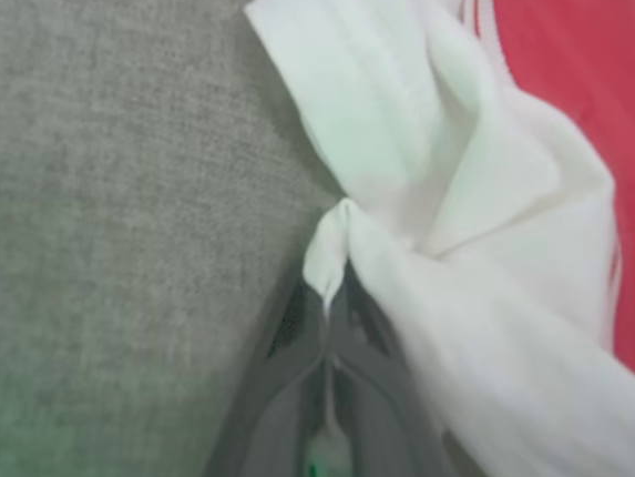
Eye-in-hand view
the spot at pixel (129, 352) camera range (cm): 7.4
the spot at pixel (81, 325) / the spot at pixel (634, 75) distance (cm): 14.0
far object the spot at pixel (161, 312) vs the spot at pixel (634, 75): spot at pixel (634, 75)
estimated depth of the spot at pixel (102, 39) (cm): 8.4
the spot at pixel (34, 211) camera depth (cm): 7.4
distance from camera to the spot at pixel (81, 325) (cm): 7.3
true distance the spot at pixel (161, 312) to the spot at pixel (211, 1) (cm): 5.5
